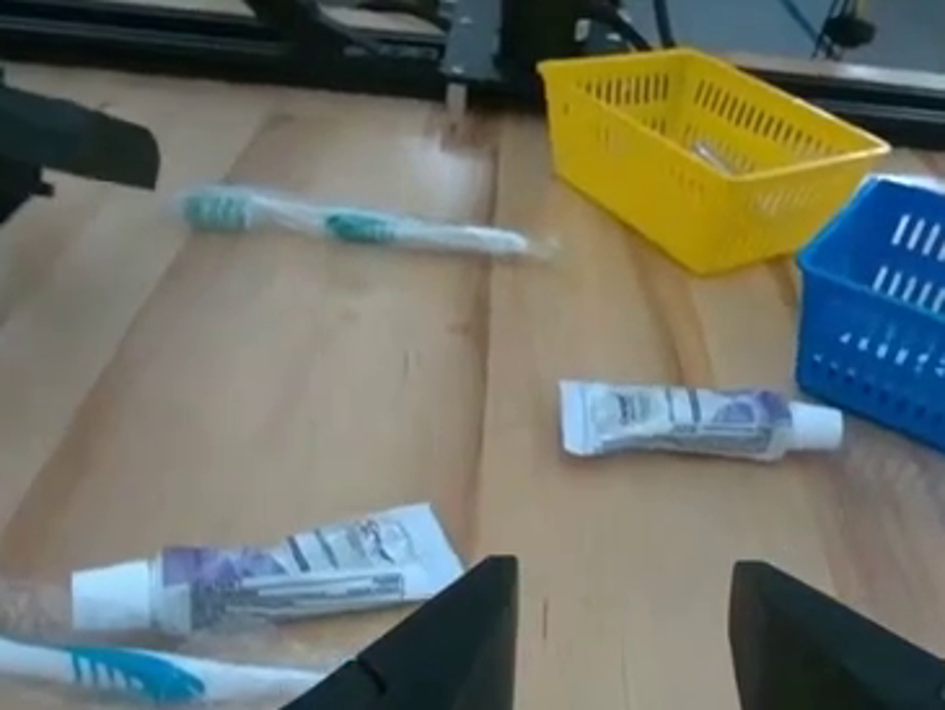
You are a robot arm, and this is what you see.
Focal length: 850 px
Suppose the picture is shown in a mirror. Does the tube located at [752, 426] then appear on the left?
yes
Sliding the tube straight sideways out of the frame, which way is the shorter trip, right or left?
right
